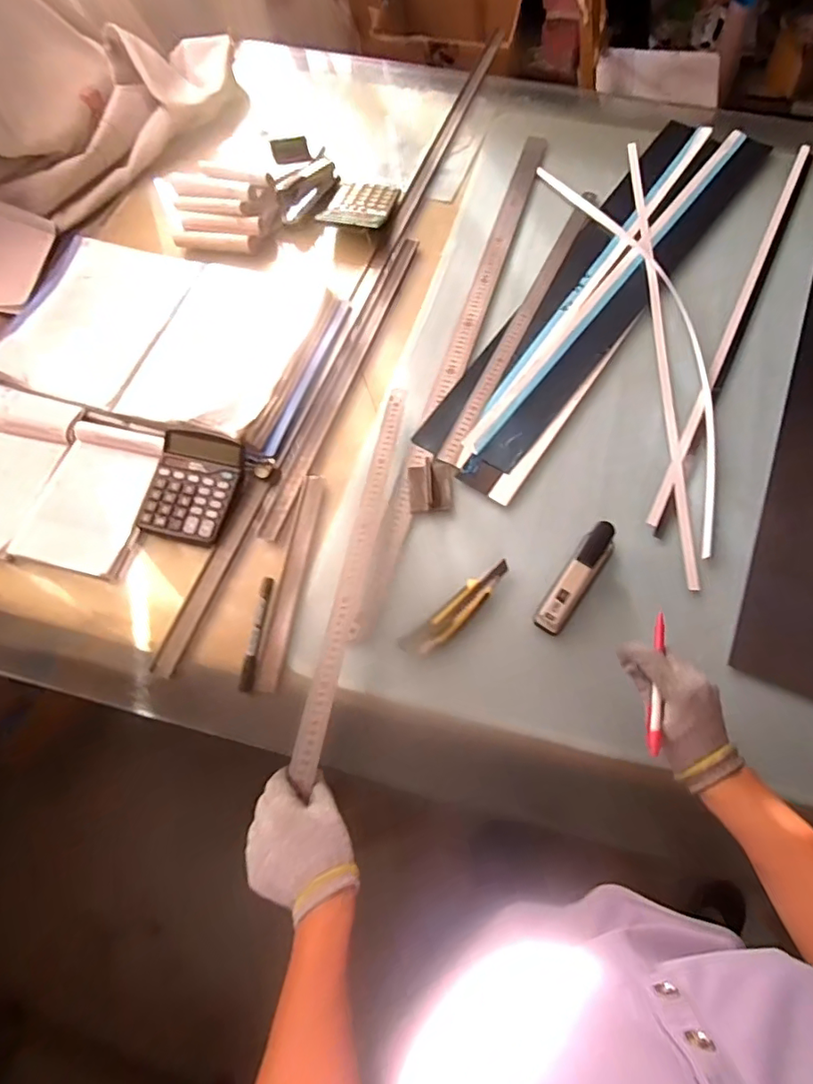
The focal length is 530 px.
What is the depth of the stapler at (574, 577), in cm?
66.6
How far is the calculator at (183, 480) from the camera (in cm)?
71.8
